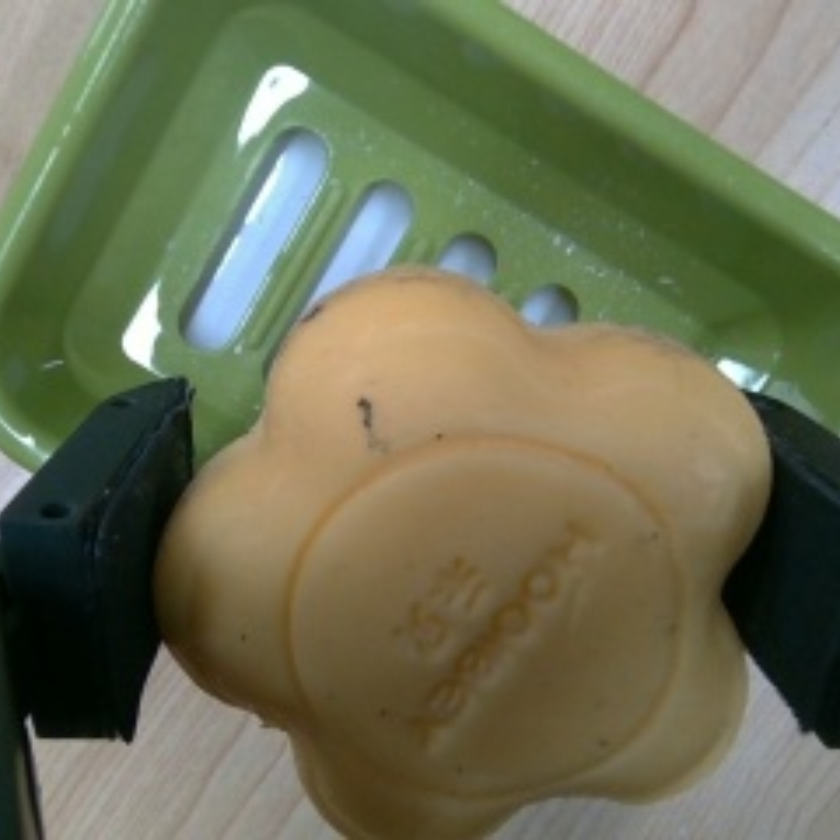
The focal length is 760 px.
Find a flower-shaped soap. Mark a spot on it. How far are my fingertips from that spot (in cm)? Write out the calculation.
Where the fingertips would meet: at (425, 433), depth ≈ 11.2 cm
Flower-shaped soap: at (453, 547), depth ≈ 6.2 cm
Ahead = object depth - fingertip depth = 6.2 - 11.2 = -5.0 cm
Right of the fingertips ≈ -0.2 cm
Down from the fingertips ≈ 0.8 cm
Distance = sqrt(ahead^2 + right^2 + down^2) = sqrt((-5.0)^2 + (-0.2)^2 + 0.8^2) = 5.1 cm
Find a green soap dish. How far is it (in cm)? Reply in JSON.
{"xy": [292, 145], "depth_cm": 13.2}
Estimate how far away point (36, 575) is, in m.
0.07
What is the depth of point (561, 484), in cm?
6.1
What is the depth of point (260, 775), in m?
0.16
